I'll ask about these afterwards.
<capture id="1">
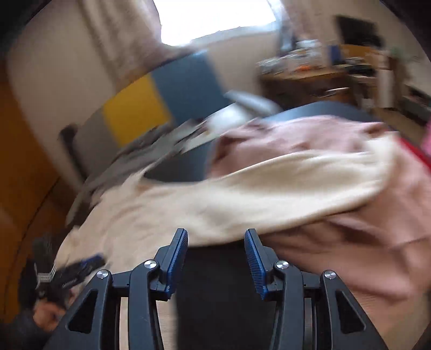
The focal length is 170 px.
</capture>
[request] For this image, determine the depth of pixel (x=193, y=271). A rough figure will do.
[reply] 213 mm
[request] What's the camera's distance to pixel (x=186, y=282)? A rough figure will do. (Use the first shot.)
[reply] 202 mm
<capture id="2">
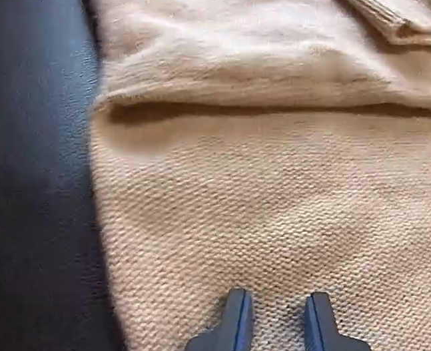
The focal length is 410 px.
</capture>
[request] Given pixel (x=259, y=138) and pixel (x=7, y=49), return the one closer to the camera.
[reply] Pixel (x=259, y=138)
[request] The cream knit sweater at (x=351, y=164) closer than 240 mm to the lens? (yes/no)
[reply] Yes
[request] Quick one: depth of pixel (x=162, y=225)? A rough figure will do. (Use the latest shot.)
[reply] 134 mm
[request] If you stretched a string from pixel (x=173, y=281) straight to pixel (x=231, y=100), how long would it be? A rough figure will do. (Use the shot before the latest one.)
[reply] 1025 mm
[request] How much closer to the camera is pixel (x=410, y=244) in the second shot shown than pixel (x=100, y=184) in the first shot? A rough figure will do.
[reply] 697 mm
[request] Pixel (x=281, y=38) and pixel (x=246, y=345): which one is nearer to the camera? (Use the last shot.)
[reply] Pixel (x=246, y=345)
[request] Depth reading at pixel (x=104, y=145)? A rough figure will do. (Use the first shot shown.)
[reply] 905 mm
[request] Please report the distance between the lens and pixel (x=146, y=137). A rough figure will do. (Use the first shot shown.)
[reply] 838 mm
